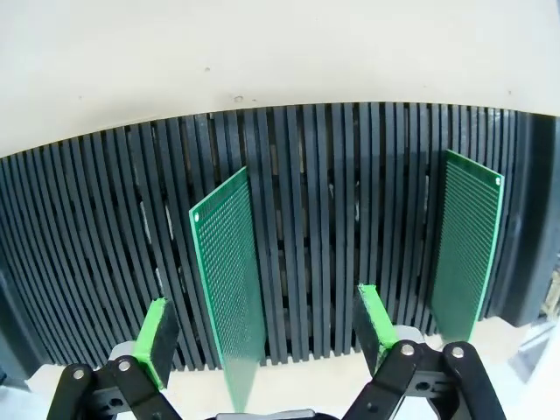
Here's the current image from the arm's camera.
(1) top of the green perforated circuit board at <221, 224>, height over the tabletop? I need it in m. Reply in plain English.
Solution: Its top is 0.090m up.
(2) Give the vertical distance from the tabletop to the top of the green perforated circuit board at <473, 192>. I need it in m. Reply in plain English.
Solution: Its top is 0.089m up.
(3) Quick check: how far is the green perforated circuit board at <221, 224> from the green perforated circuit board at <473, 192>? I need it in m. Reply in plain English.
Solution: ~0.125m
